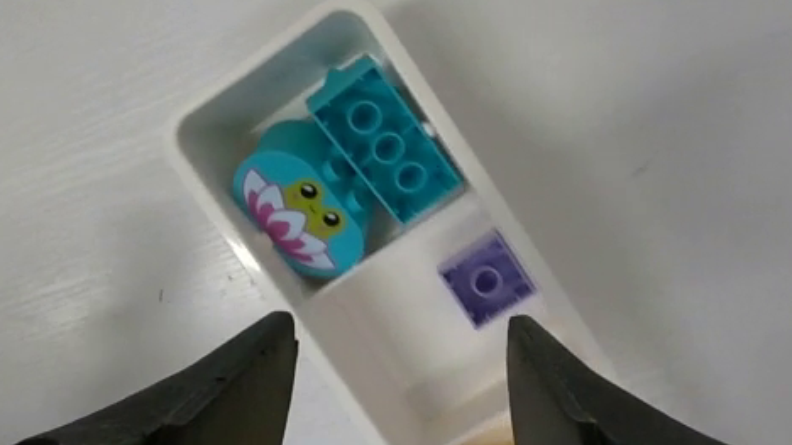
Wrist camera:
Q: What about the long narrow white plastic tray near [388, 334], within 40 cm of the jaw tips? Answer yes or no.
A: Yes.
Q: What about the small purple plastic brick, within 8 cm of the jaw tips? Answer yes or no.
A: No.
